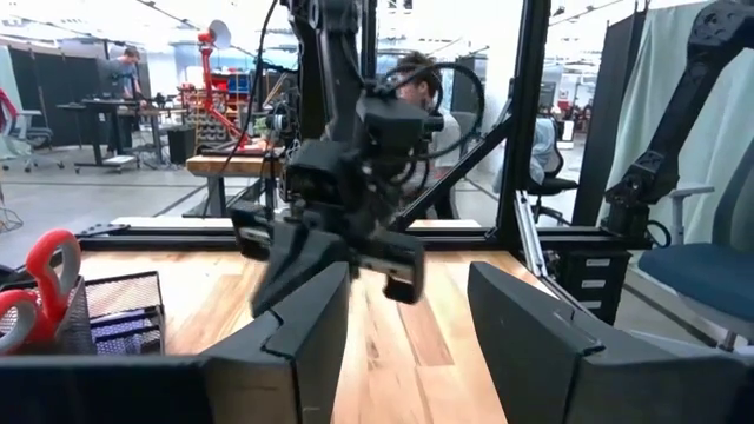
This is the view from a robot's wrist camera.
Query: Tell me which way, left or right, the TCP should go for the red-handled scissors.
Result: left
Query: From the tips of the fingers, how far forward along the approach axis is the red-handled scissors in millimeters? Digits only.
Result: 108
